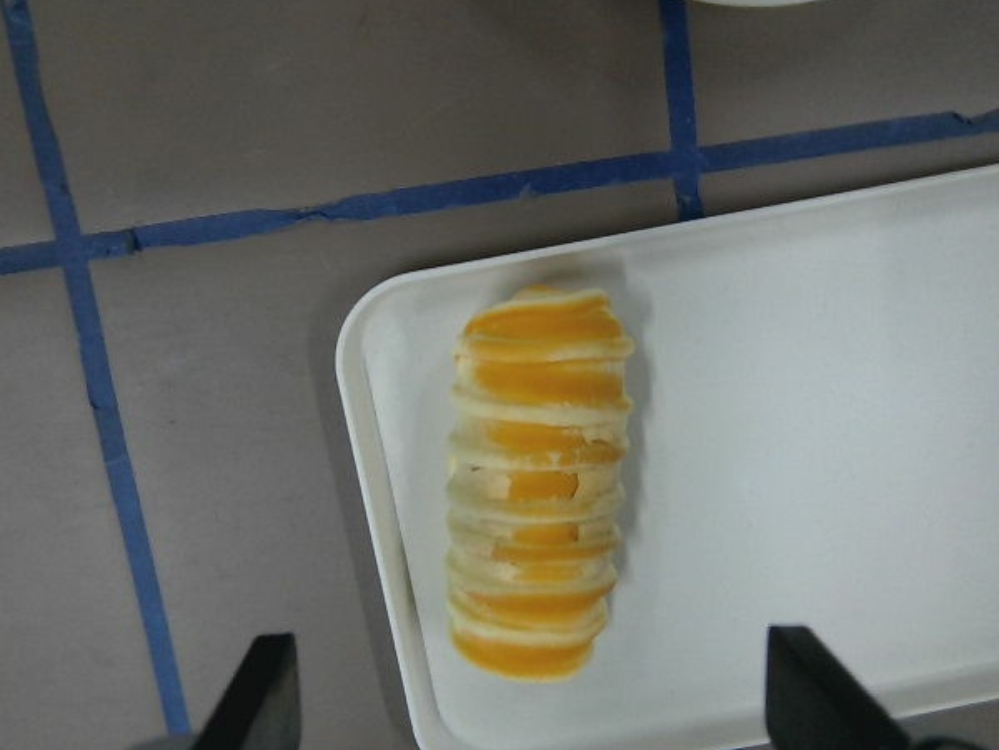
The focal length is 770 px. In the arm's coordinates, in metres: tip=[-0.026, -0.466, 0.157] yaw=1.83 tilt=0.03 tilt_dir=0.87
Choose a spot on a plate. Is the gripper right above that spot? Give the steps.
Plate: at (811, 465)
Where the gripper would land: (499, 487)
Offset right in the image ~ 0.130 m
Offset up in the image ~ -0.006 m (measured in the arm's xy plane; from this camera angle, the point appears above the landing spot)
Image right, in the arm's axes = (cos(yaw), sin(yaw)) = (cos(1.83), sin(1.83)) = (-0.256, 0.967)
Image up, in the arm's axes = (-sin(yaw), cos(yaw)) = (-0.967, -0.256)
Move = offset right * image right + offset up * image up = 0.130 * (-0.256, 0.967) + (-0.006) * (-0.967, -0.256) = (-0.027, 0.127) m
Target = tip + move = (-0.026, -0.466) + (-0.027, 0.127) = (-0.053, -0.339) m
Length of the move = sqrt((-0.027)**2 + 0.127**2) = 0.130 m
Lined up (within 0.02 m)? 0.130 >= 0.02, so no
